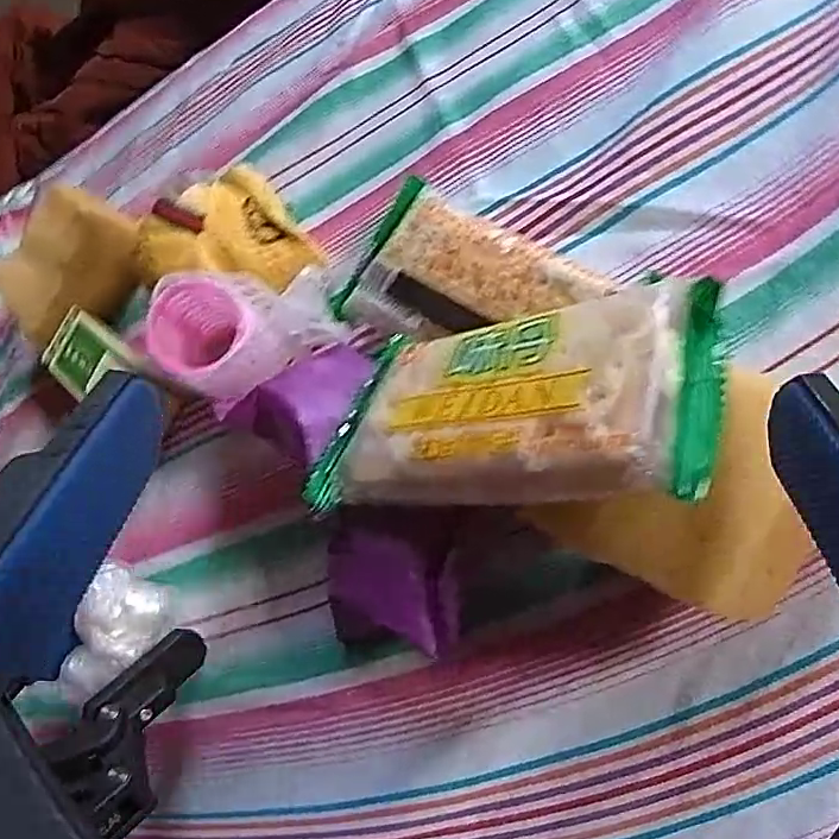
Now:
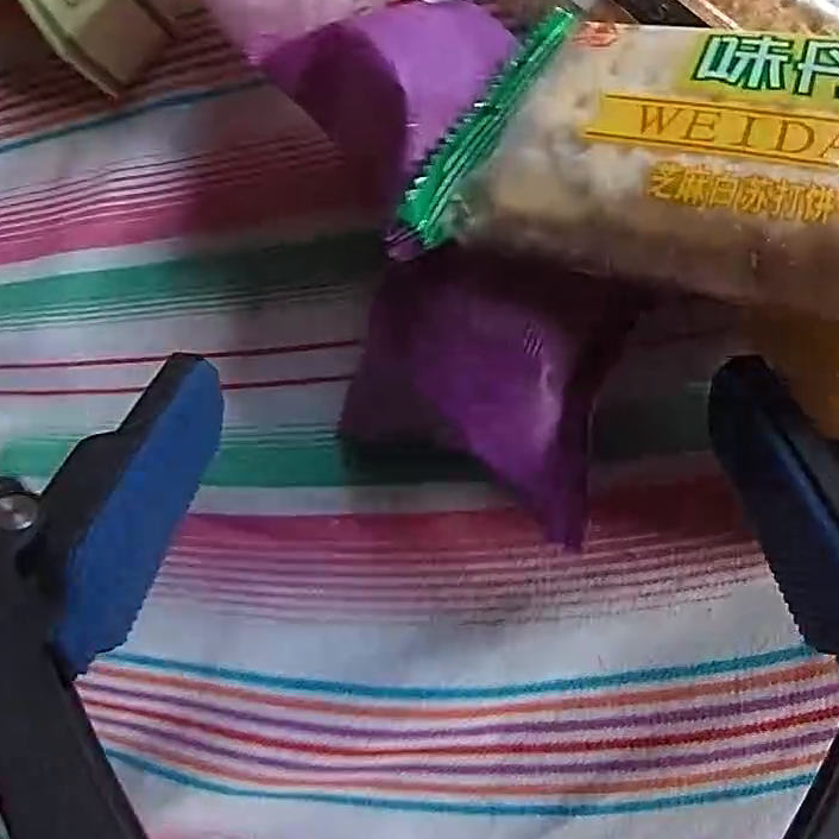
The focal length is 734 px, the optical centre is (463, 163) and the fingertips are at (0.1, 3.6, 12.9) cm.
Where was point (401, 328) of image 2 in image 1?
[344, 564]
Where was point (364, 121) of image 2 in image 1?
[292, 443]
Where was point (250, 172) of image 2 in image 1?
[249, 484]
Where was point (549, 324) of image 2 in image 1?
[406, 544]
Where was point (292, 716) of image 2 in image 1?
[344, 827]
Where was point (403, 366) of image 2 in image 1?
[351, 588]
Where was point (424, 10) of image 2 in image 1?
[316, 359]
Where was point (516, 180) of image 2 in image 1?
[361, 462]
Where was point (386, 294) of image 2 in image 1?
[332, 544]
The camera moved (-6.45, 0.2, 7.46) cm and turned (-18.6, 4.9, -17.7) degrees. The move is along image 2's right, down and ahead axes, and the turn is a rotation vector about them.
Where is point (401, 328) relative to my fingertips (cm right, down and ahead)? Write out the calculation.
Same point in image 1: (344, 564)
Lens distortion: too large to triangulate
Estimated depth ≈ 12.9 cm
Right of the camera = (x - centre x) * depth / focal length = (401 - 463) * 12.9 / 734 = -1.1 cm
Down from the camera = (y - centre y) * depth / focal length = (328 - 163) * 12.9 / 734 = 2.9 cm
Offset = (right, down, depth) - fingertips = (-1.1, 2.9, 12.9) - (0.1, 3.6, 12.9) = (-1.2, -0.7, 0.0) cm
Would the fingertips close on that exact spot? yes
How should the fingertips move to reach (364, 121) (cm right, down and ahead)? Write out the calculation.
Same point in image 1: (292, 443)
Lens distortion: too large to triangulate
Estimated depth ≈ 14.1 cm
Right of the camera = (x - centre x) * depth / focal length = (364 - 463) * 14.1 / 734 = -1.9 cm
Down from the camera = (y - centre y) * depth / focal length = (121 - 163) * 14.1 / 734 = -0.8 cm
Offset = (right, down, depth) - fingertips = (-1.9, -0.8, 14.1) - (0.1, 3.6, 12.9) = (-2.0, -4.4, 1.2) cm
Would the fingertips close on that exact spot? no
